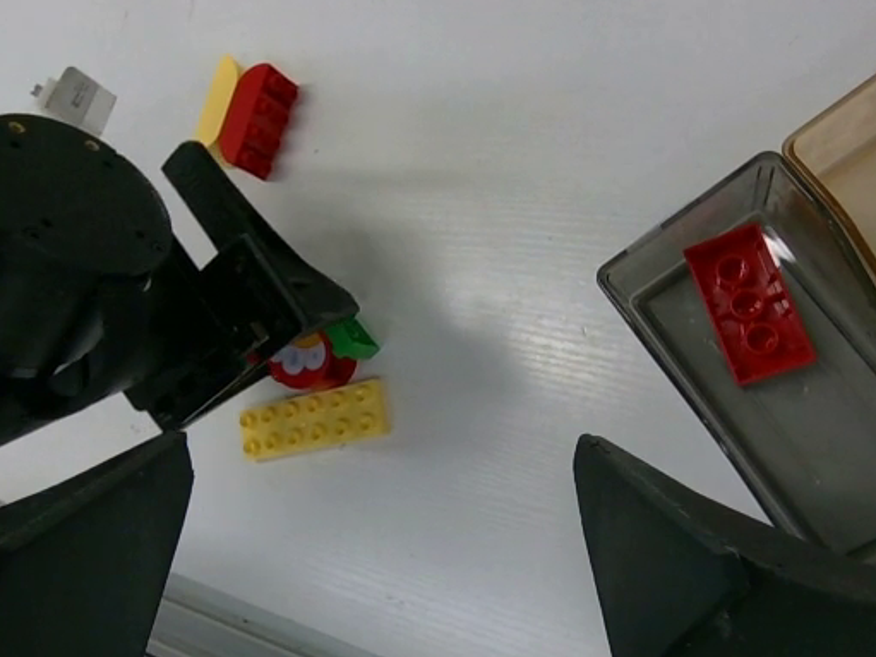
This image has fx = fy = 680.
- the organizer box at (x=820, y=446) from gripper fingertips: 0.234 m
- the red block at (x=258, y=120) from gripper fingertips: 0.314 m
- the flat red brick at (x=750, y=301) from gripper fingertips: 0.210 m
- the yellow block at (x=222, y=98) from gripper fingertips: 0.332 m
